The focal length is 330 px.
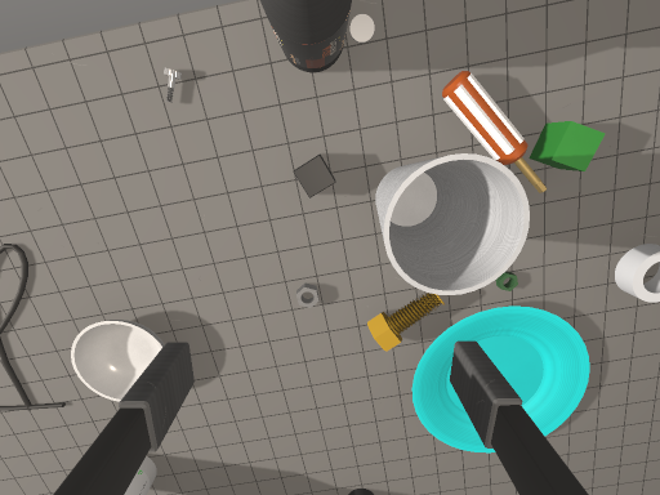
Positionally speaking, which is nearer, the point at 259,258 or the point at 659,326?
the point at 259,258

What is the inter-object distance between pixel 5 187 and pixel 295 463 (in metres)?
0.396

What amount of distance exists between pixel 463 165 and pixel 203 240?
0.223 m

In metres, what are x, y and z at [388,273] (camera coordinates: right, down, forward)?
(0.055, 0.025, 0.308)

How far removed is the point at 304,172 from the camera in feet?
0.835

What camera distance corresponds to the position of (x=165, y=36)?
0.247 metres

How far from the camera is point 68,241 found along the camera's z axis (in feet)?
0.966

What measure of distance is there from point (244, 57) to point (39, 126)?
178 mm

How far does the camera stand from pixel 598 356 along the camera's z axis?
0.338m

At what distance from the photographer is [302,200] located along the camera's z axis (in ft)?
0.938

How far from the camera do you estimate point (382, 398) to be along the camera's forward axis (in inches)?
13.81

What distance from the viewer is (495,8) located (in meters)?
0.244

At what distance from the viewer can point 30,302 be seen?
31.2 centimetres

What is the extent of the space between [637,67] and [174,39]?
0.361 m

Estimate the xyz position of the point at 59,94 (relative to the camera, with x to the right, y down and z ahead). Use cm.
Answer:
(-21.4, -12.1, 25.9)

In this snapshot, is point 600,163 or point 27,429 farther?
point 27,429

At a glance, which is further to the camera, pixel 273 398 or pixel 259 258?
pixel 273 398
